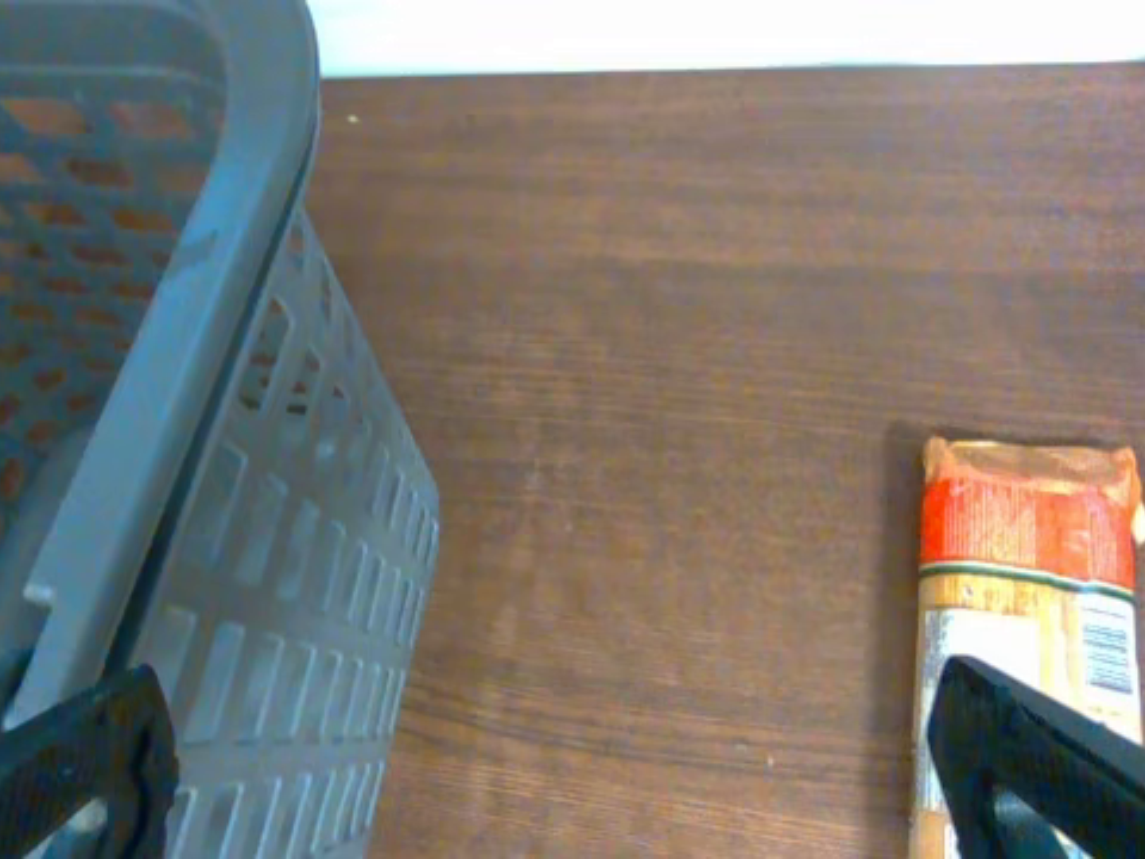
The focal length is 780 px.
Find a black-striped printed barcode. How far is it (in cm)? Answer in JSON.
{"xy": [1108, 628], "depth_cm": 31.5}
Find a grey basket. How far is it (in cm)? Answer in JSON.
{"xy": [110, 478], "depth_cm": 12.1}
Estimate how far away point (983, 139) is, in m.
0.451
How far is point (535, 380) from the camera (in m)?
0.438
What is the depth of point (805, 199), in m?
0.455
